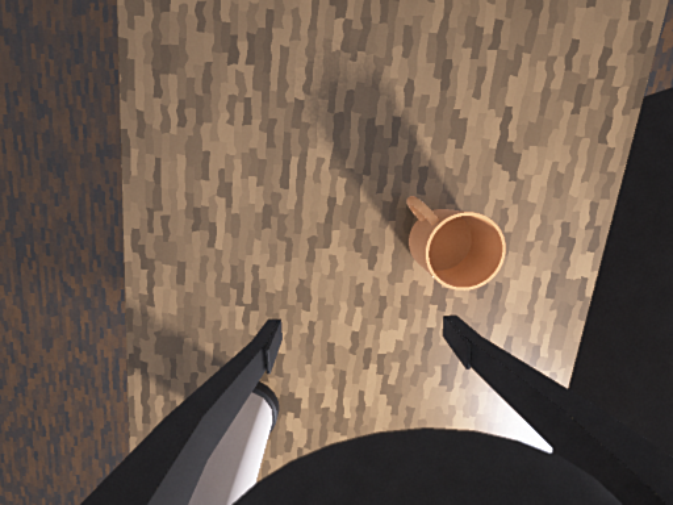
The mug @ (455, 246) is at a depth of 16.0 inches.
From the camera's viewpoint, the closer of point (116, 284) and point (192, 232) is point (192, 232).
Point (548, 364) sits 17.3 inches from the camera.
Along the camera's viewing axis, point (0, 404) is 49.5 inches out.
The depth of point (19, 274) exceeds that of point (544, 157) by 30.2 inches.
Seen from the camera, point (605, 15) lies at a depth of 14.2 inches.
